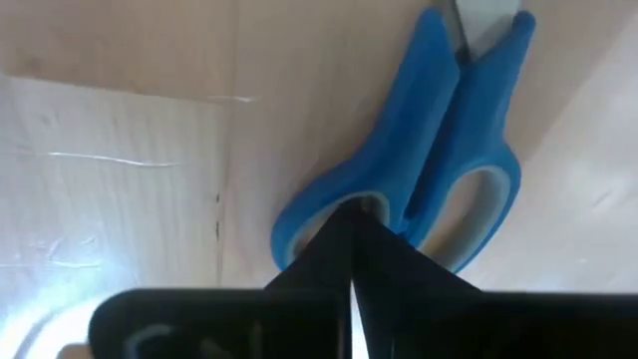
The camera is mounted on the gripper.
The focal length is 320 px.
Operator: How far does the blue-handled scissors at column 438, row 150 lie from the point of view of this shot? In centimeters, please.
Robot: 9.9cm
Operator: Quick one: depth of pixel column 433, row 184? In centimeters, please.
Robot: 10.5cm
Operator: Estimate, in the real 3D scene, the distance from the blue-handled scissors at column 438, row 150 to pixel column 430, row 278. In centimeters, please.
Robot: 4.6cm
Operator: Is pixel column 430, row 278 further back in the scene than pixel column 553, row 75?
Robot: no
Operator: Compared to pixel column 374, row 279, how much farther from the lens is pixel column 448, row 191? In centimeters, please.
Robot: 3.3cm
Operator: How far away does pixel column 321, row 247 sit from the point where this was shot? In centimeters, please.
Robot: 8.0cm
Operator: please estimate depth for pixel column 493, row 235
In centimeters, please.
Robot: 12.3cm
